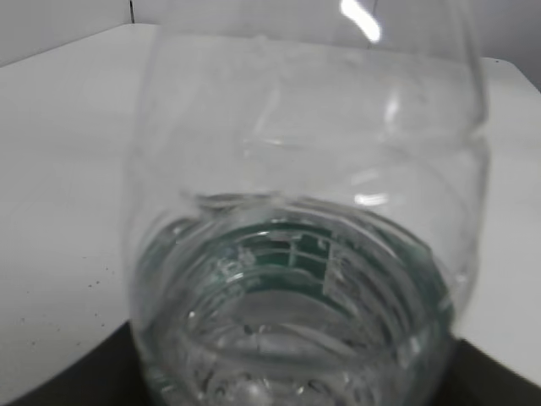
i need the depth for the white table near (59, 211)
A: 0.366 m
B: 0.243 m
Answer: B
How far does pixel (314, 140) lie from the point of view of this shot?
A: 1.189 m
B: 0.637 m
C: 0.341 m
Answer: C
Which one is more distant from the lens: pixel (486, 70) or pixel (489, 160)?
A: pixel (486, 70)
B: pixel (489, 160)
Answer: A
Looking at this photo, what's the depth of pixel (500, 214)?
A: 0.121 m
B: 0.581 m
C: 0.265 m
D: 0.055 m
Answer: C
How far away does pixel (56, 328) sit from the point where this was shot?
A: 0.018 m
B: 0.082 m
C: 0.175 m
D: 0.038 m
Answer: C
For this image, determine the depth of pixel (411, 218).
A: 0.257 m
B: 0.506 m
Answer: A
